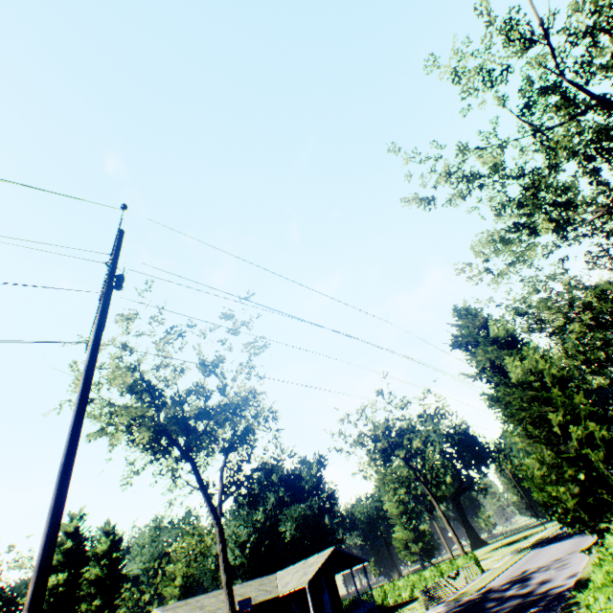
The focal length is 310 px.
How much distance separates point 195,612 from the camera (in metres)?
28.3

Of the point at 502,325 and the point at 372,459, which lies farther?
the point at 372,459

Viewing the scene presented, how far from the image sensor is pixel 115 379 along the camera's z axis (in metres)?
20.9

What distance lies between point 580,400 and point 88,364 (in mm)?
21826

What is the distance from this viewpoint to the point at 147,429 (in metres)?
18.6

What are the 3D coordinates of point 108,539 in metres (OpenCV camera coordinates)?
(-35.71, 42.11, 55.34)

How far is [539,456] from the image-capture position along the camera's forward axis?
16766 millimetres

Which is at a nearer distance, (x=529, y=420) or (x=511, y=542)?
(x=529, y=420)

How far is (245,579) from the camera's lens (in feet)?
169

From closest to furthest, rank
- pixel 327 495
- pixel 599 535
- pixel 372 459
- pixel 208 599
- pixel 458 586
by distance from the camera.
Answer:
1. pixel 599 535
2. pixel 458 586
3. pixel 208 599
4. pixel 372 459
5. pixel 327 495

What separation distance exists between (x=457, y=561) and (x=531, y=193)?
39.8 m

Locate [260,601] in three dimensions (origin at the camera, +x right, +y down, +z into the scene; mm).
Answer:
(-4620, 29389, 30484)

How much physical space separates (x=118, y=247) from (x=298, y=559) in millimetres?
61695

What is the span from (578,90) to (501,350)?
558 inches

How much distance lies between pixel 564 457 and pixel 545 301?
925 cm

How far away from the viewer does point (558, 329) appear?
3878 centimetres

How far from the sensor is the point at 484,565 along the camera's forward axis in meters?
40.2

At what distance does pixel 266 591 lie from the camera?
3303 centimetres

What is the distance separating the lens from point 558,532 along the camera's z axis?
149ft

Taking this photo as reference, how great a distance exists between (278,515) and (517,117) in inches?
2373

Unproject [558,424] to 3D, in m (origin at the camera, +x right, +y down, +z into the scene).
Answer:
(14.22, 6.66, 17.27)

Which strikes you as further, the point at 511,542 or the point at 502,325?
the point at 511,542

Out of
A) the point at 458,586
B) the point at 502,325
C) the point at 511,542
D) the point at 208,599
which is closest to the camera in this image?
the point at 502,325
